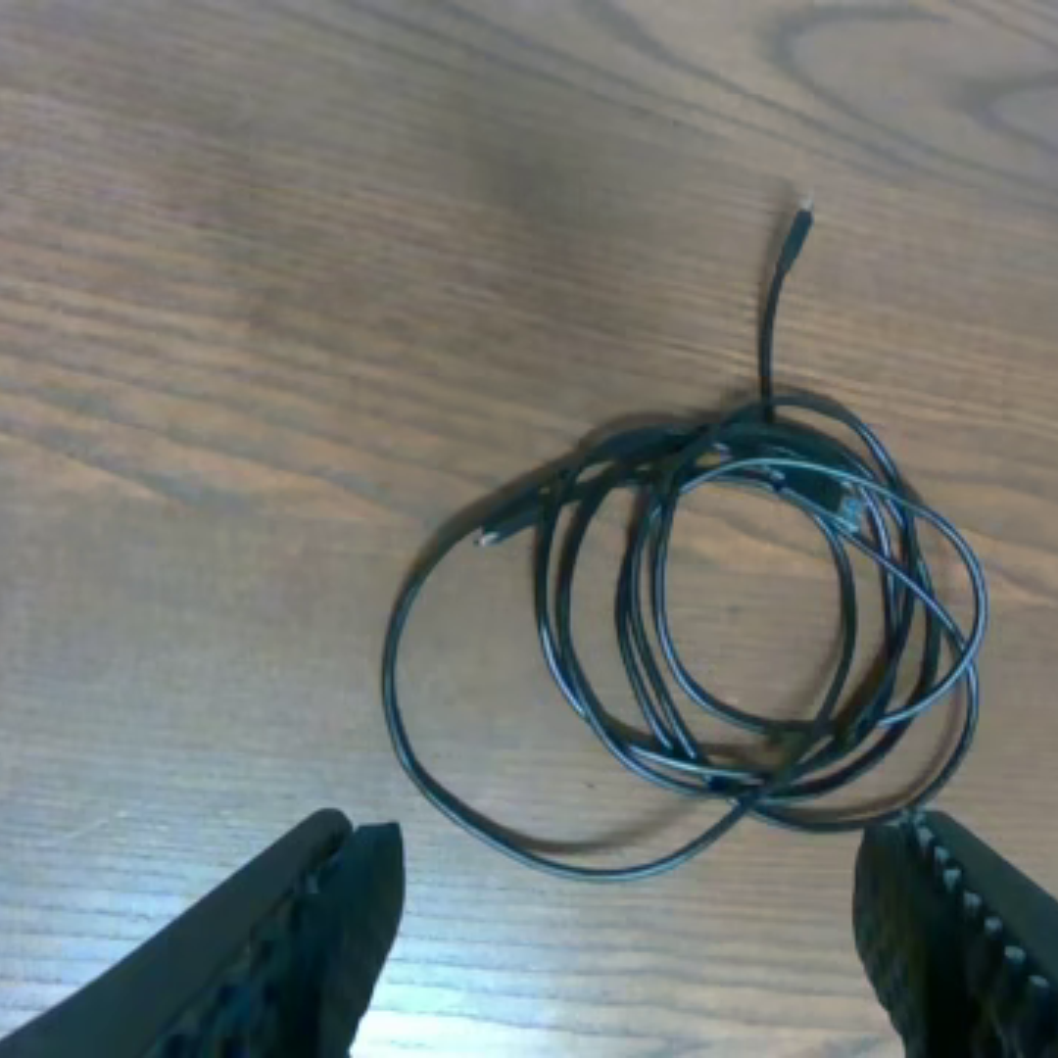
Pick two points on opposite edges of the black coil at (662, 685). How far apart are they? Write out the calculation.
Actual size ≈ 22.5 cm
Edges: (490, 841), (898, 474)
Size in the image = √((898 - 490)² + (841 - 474)²) = 549 px
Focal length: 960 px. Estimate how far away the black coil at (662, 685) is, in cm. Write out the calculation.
Depth = focal length × actual size / size in the image = 960 × 22.5 / 549 = 39.3 cm
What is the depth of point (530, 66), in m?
0.400
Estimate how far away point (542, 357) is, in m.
0.381
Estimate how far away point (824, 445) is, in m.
0.395
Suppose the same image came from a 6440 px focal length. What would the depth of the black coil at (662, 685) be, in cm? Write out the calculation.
Depth = focal length × actual size / size in the image = 6440 × 22.5 / 549 = 263.9 cm
